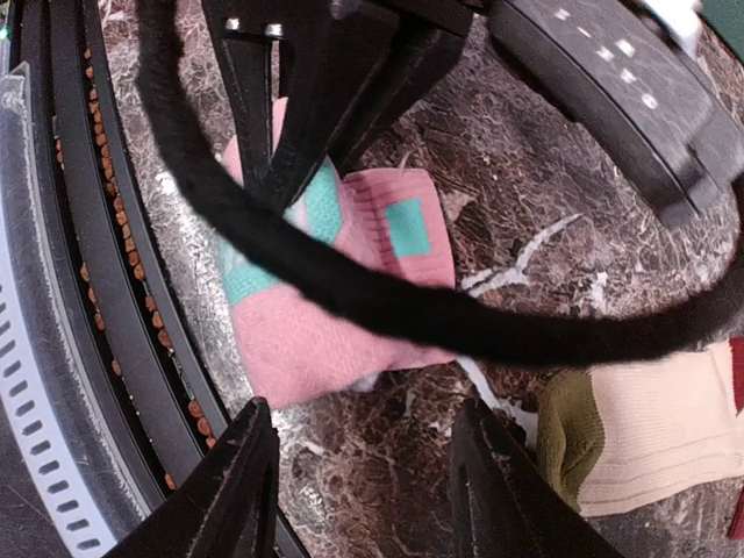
Suppose a camera move to centre the tan sock near [631, 435] is too small. Which side of centre will the tan sock near [631, 435] still be on, left or right? -> Right
If the image were mirrored left-to-right, which side would the pink sock near [303, 353] be on relative to the tan sock near [631, 435], right or left? -> Right
